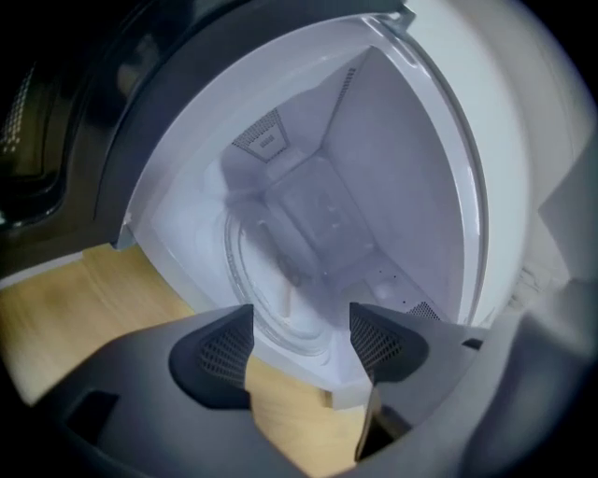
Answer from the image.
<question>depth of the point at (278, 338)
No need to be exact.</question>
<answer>Estimated at 12 cm.</answer>
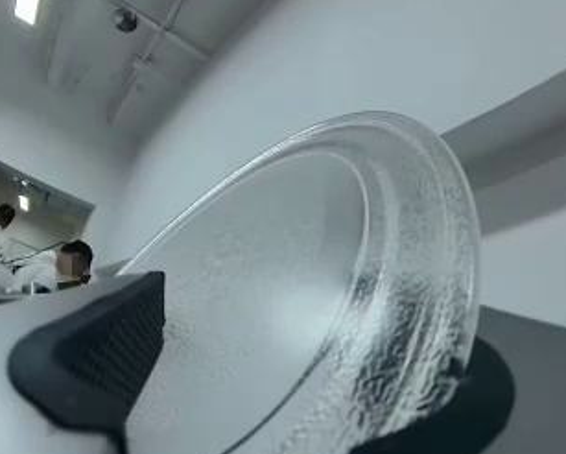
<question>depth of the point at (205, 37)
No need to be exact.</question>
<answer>Estimated at 178 cm.</answer>
